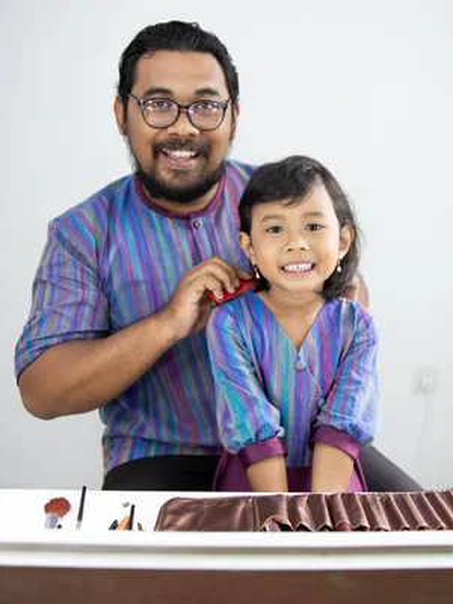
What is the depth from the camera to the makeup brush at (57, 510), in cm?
78.4
